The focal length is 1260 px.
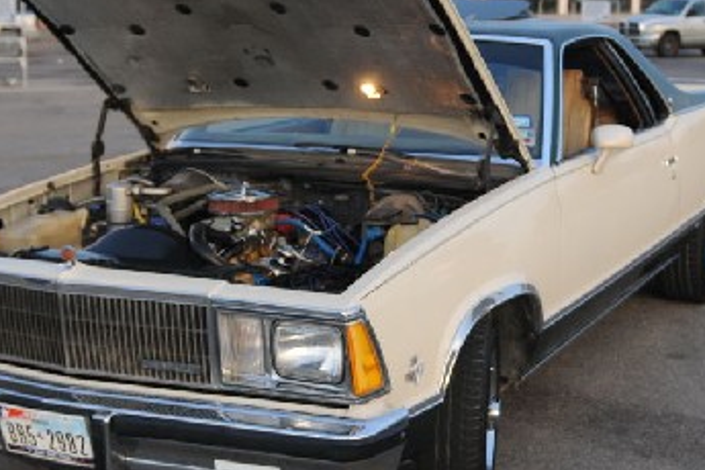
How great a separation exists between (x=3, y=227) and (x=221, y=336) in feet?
5.22

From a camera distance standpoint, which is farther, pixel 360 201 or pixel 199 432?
pixel 360 201

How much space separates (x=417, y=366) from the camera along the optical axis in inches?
146

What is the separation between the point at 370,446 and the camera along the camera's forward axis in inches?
136

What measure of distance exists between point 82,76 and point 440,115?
2137 centimetres

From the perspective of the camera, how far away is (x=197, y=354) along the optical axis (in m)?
3.63

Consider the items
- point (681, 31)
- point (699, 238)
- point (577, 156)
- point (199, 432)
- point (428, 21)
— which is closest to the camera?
point (199, 432)

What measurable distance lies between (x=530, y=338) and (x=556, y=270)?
1.02 ft

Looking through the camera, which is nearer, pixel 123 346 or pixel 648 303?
pixel 123 346

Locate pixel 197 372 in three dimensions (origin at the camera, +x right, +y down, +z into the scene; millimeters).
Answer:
(-447, 397, 3640)

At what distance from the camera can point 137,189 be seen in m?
5.02

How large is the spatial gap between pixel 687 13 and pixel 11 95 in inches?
708

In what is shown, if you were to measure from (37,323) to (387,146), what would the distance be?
1816mm

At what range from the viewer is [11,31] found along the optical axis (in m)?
31.5

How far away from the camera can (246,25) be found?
4.76m

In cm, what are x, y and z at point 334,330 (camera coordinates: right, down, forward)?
(-5, 26, 351)

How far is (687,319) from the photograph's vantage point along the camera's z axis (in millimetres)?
6565

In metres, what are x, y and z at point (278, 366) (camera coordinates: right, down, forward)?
(-0.21, 0.37, 3.58)

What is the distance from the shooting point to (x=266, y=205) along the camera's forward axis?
4584 millimetres

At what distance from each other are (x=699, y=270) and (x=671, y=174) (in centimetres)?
90

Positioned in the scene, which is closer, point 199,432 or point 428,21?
point 199,432

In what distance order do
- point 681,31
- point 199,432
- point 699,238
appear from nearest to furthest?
point 199,432 < point 699,238 < point 681,31

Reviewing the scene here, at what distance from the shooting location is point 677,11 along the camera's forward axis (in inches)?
1243
